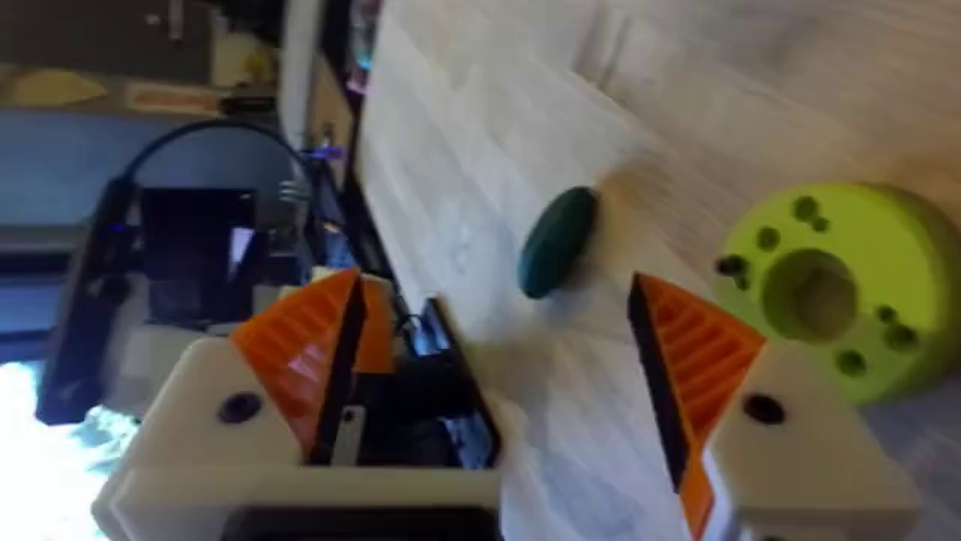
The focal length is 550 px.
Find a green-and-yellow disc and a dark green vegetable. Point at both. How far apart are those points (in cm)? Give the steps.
Green-and-yellow disc: pixel (819, 286), depth ~ 22.0 cm
Dark green vegetable: pixel (559, 242), depth ~ 35.4 cm
Difference across the image ~ 9.0 cm
Depth difference = 35.4 - 22.0 = 13.4 cm
Straight-line distance = sqrt(difference across the image**2 + depth difference**2) = sqrt(9.0**2 + 13.4**2) = 16.1 cm
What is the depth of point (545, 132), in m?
0.409
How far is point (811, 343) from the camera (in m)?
0.215
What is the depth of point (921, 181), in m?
0.191
